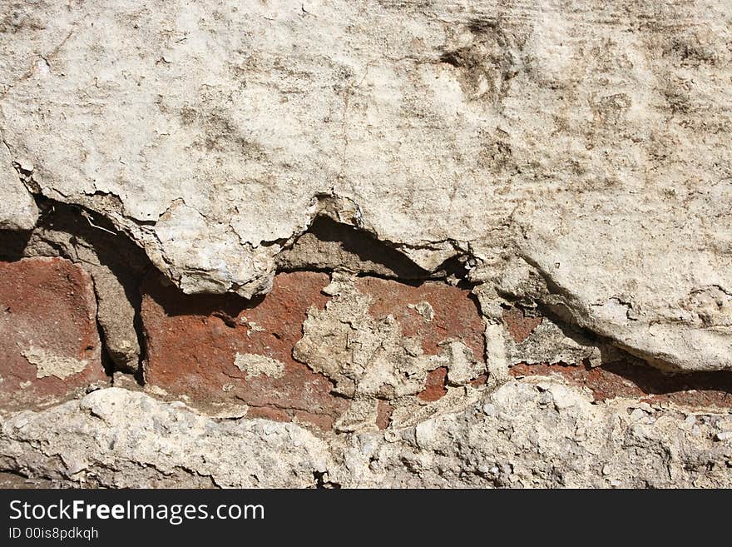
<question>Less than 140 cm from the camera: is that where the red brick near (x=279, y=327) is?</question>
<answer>Yes.</answer>
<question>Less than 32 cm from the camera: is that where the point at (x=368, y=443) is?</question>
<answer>No.</answer>
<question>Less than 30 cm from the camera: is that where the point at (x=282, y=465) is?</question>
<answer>No.</answer>
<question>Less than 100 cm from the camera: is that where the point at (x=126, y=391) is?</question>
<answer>Yes.</answer>
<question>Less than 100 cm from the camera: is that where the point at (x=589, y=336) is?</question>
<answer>Yes.</answer>
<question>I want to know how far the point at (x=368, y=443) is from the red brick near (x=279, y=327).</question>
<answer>9.8 cm.</answer>
